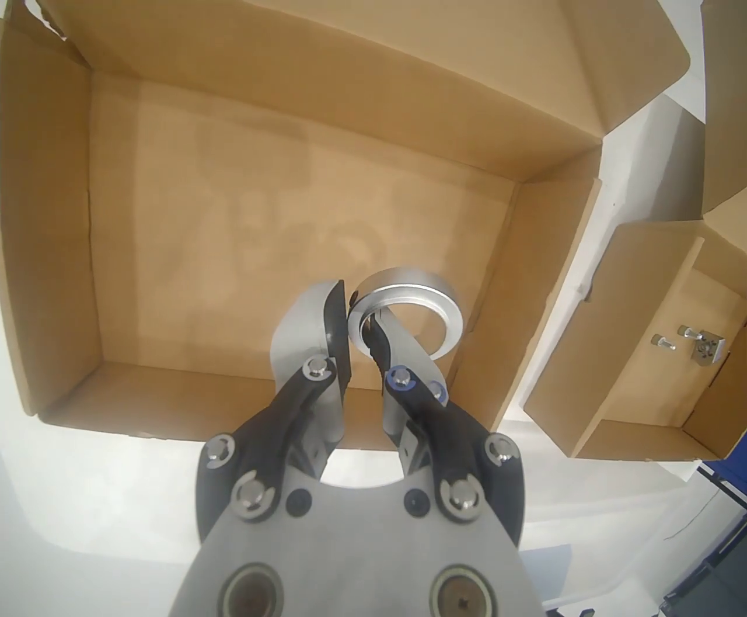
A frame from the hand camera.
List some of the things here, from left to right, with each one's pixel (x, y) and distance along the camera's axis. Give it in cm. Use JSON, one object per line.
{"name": "open cardboard box", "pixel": [175, 174], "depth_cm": 17.9}
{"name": "metal bolt", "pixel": [220, 448], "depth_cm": 7.0}
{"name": "small metal block", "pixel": [299, 502], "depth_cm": 5.9}
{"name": "metal bolt", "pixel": [317, 365], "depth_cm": 9.4}
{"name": "metal bolt", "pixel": [401, 376], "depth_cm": 9.3}
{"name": "small metal block", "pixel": [416, 501], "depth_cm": 5.8}
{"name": "metal bolt", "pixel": [462, 494], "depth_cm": 5.6}
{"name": "metal bolt", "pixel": [499, 449], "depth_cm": 7.0}

